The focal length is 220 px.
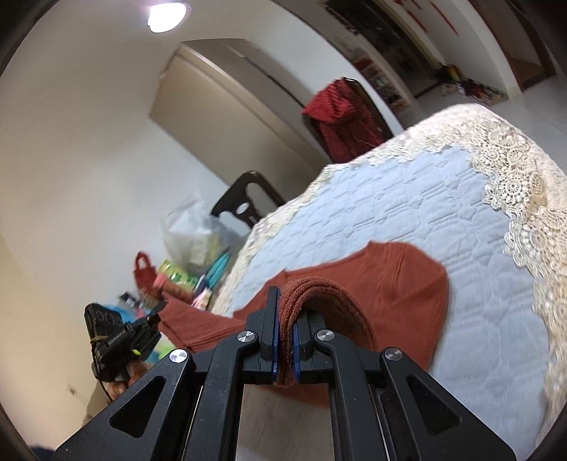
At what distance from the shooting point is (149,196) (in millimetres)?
1042

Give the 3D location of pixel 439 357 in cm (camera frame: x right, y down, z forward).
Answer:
(12.8, 9.6, 12.3)

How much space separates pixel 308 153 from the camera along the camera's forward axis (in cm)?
106.5

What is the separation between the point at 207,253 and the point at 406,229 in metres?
0.878

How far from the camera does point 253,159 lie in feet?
3.915

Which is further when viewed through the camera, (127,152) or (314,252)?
(127,152)

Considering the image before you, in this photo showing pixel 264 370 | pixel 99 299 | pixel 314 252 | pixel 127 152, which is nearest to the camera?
pixel 264 370

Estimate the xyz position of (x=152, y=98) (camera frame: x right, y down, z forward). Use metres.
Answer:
(-0.961, -1.041, 1.166)

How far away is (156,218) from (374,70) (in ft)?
9.520

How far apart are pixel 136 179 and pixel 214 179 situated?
20.54 inches

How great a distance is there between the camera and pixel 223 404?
1.80 inches

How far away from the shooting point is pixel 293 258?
429 mm

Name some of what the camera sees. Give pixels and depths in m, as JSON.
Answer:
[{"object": "red garment", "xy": [337, 117], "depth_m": 0.793}, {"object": "quilted light-blue table cover", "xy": [390, 199], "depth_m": 0.305}, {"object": "rust-red knitted sweater", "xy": [400, 287], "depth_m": 0.193}]

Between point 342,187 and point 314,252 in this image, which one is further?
point 342,187

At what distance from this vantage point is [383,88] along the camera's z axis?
211.2 centimetres

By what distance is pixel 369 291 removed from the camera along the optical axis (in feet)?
0.740

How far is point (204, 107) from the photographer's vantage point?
1018mm

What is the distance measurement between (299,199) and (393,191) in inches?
14.23
